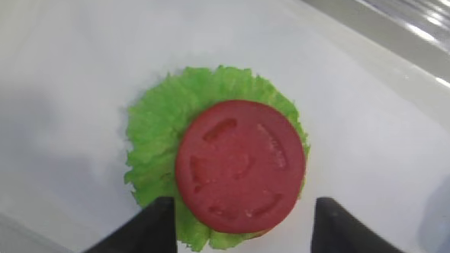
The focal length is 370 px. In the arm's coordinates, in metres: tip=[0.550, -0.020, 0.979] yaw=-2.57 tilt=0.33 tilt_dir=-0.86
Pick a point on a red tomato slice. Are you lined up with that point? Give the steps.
Red tomato slice: at (241, 156)
Going straight down, the gripper lands at: (252, 180)
Offset right in the image ~ -0.007 m
Offset up in the image ~ 0.014 m
Image right, in the arm's axes = (cos(yaw), sin(yaw)) = (cos(-2.57), sin(-2.57)) = (-0.841, -0.541)
Image up, in the arm's axes = (-sin(yaw), cos(yaw)) = (0.541, -0.841)
Move = offset right * image right + offset up * image up = -0.007 * (-0.841, -0.541) + 0.014 * (0.541, -0.841) = (0.013, -0.008) m
New position = tip + move = (0.550, -0.020) + (0.013, -0.008) = (0.563, -0.028) m
Distance to move = sqrt(0.013**2 + (-0.008)**2) = 0.015 m
Lined up (within 0.02 m)? 0.015 < 0.02, so yes
